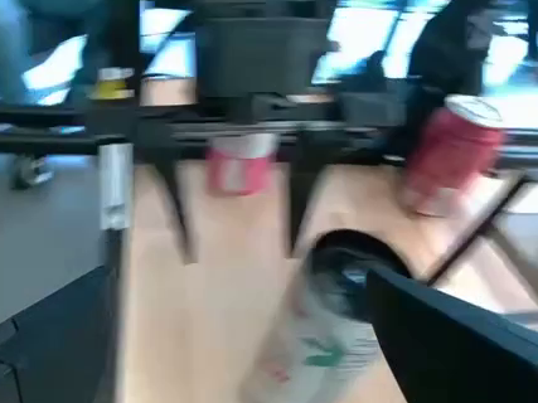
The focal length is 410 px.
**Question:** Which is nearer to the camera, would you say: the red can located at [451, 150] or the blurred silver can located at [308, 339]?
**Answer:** blurred silver can

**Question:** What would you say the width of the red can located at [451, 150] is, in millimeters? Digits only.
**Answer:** 69

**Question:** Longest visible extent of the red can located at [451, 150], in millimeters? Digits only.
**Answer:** 125

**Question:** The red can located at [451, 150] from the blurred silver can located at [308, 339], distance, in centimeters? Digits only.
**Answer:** 29.4

